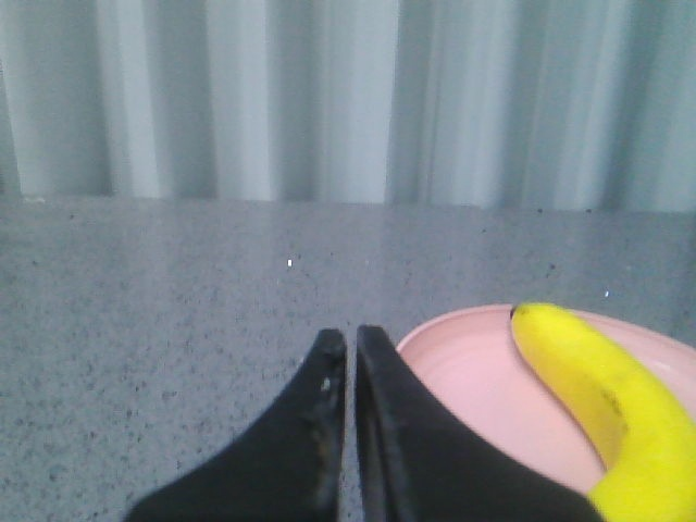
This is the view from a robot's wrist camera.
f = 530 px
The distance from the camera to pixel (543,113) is 677 millimetres.
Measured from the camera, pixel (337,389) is 85 millimetres away.
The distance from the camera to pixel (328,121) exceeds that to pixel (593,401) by 414 millimetres.
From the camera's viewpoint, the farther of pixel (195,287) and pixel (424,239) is pixel (424,239).
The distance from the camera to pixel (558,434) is 291 millimetres.
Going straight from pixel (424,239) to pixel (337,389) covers 516 millimetres.
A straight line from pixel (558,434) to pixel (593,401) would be 33 millimetres long.
